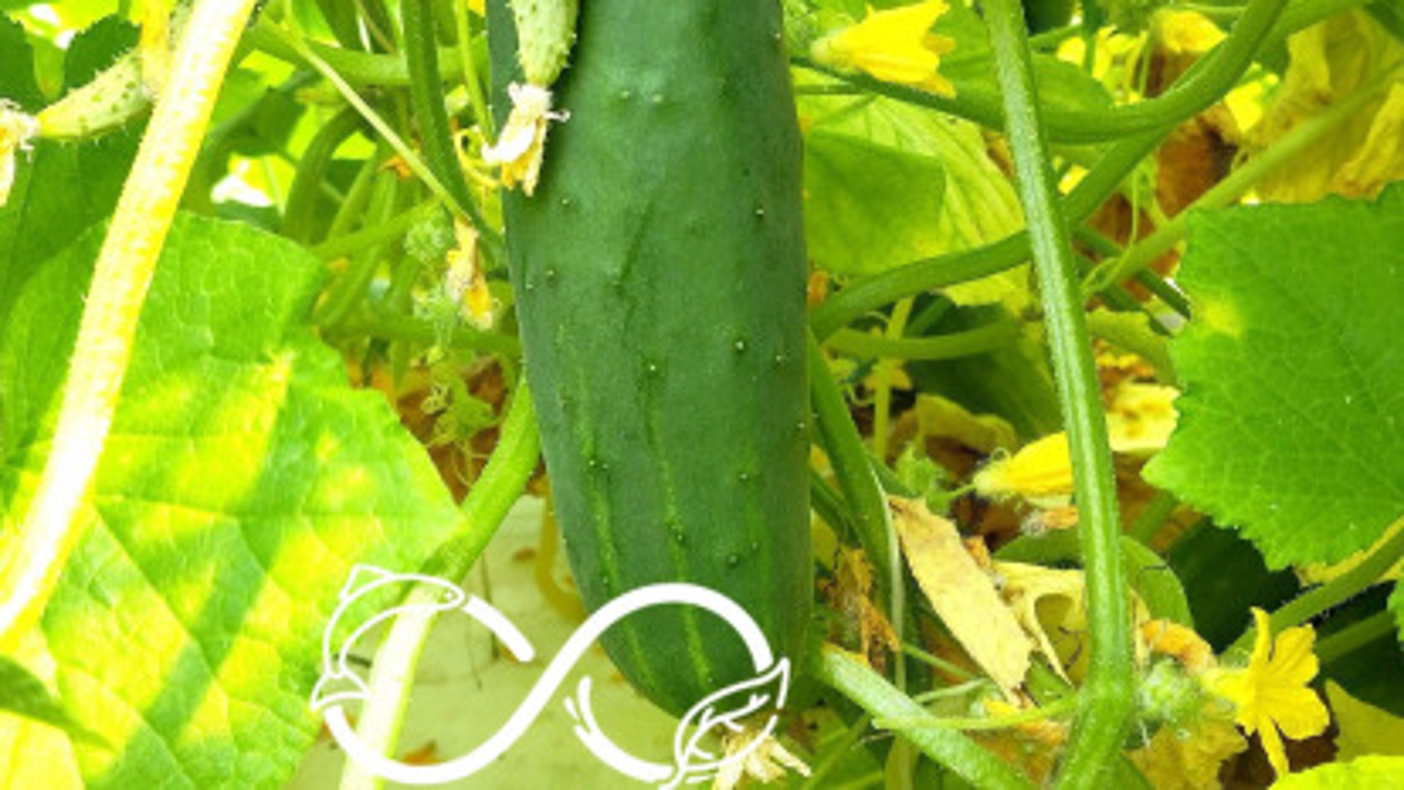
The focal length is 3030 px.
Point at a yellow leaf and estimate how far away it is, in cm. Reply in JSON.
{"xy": [961, 595], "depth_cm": 65.3}
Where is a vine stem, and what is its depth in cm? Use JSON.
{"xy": [1080, 198], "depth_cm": 73.5}
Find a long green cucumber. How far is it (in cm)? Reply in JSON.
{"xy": [666, 167], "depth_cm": 58.6}
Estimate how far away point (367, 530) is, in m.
0.602
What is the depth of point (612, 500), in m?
0.600
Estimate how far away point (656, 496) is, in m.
0.596
